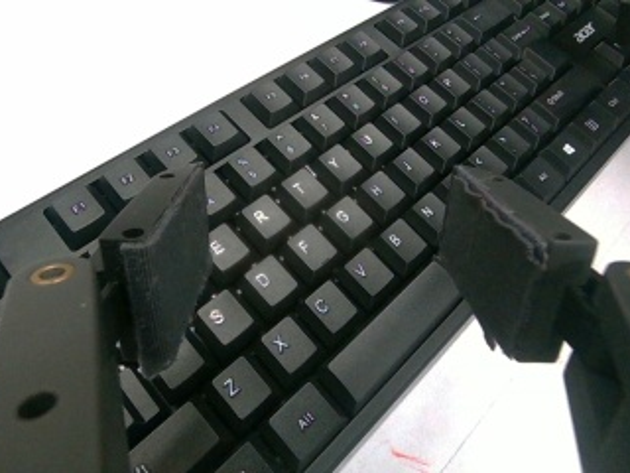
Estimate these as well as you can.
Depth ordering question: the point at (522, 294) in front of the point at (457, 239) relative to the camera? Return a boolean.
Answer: True
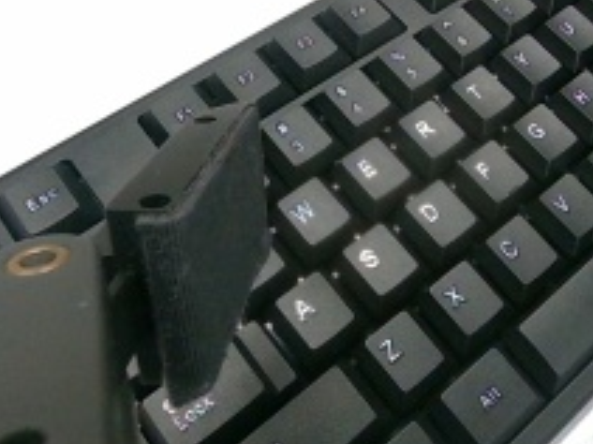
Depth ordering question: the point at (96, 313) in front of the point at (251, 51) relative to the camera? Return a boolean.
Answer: True
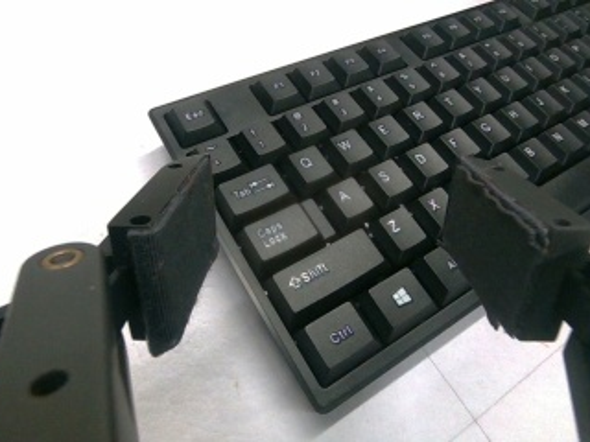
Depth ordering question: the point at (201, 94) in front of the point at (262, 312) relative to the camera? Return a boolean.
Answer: False
